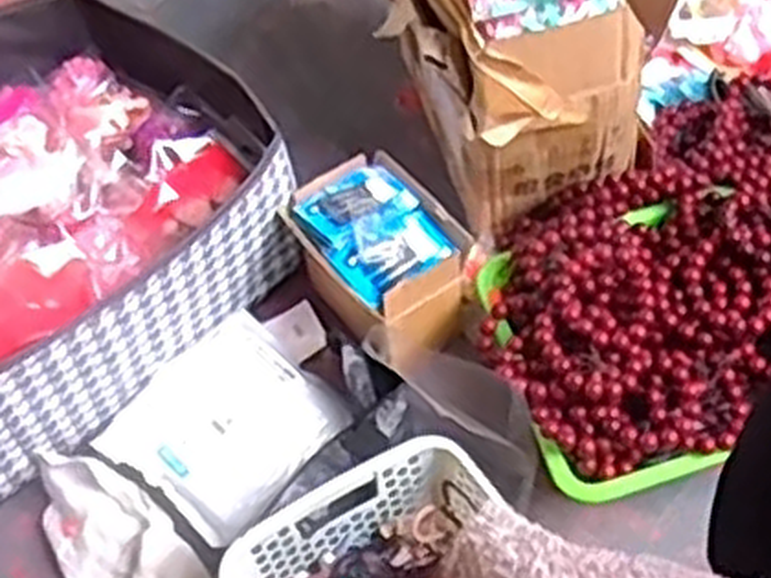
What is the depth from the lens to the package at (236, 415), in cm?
89.1
